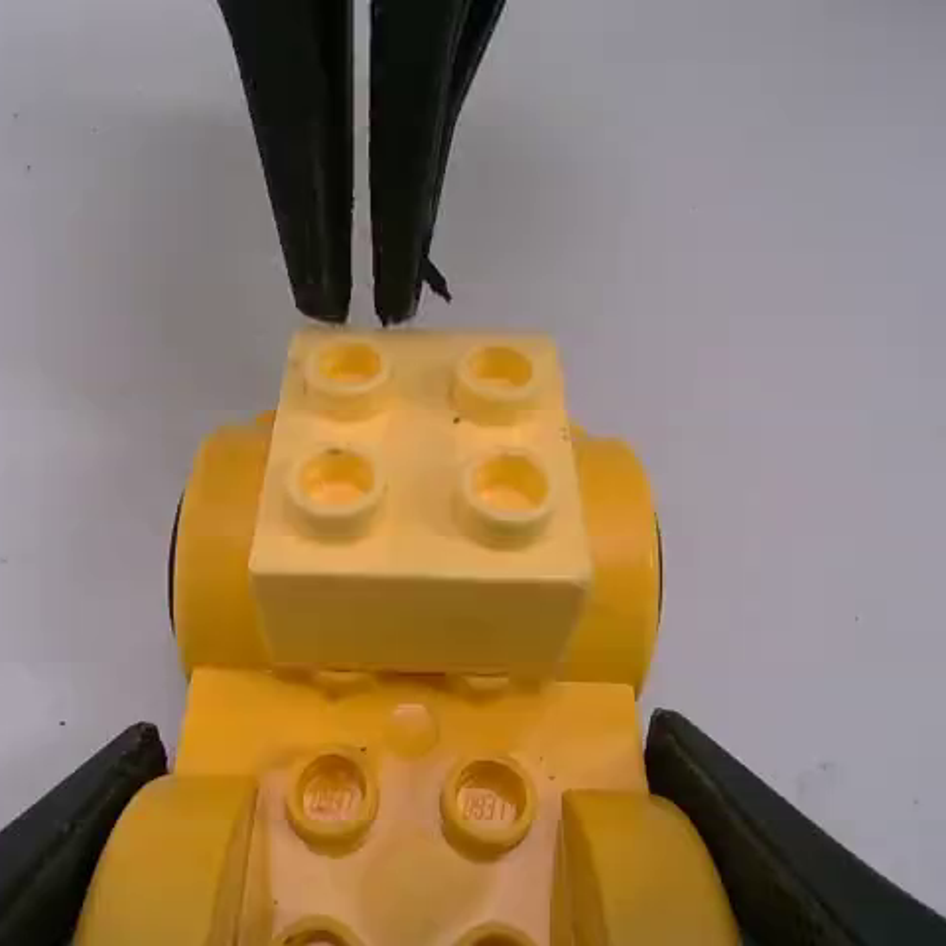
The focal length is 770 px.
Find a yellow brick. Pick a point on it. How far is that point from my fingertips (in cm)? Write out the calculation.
Where the fingertips would meet: pixel (403, 759), depth ≈ 9.5 cm
Yellow brick: pixel (418, 546), depth ≈ 7.0 cm
Ahead = object depth − fingertip depth = 7.0 − 9.5 = -2.5 cm
Right of the fingertips ≈ 0.1 cm
Down from the fingertips ≈ -2.8 cm
Straight-line distance = √(ahead² + right² + down²) = √((-2.5)² + 0.1² + (-2.8)²) = 3.8 cm
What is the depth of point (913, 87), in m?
0.21
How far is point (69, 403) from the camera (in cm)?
14.3
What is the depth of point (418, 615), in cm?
7.3
